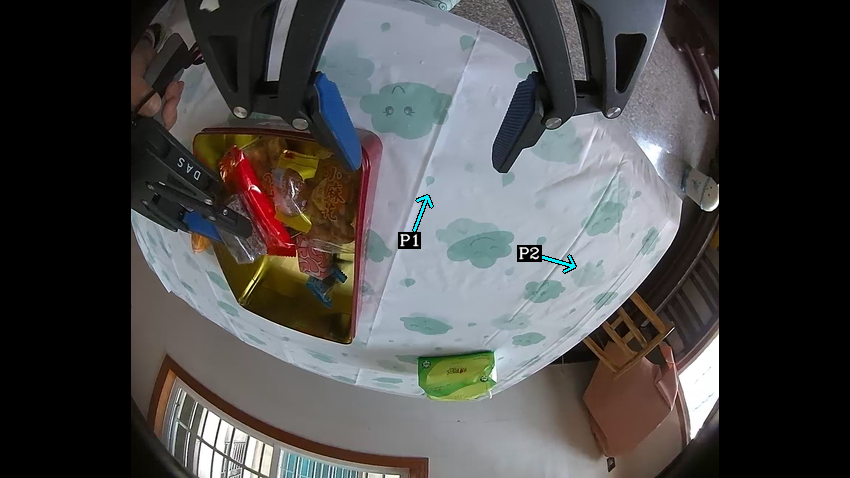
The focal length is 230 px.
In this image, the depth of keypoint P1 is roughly 7.6 inches.
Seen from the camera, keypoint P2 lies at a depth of 9.3 inches.
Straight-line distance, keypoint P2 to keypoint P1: 8.0 inches.
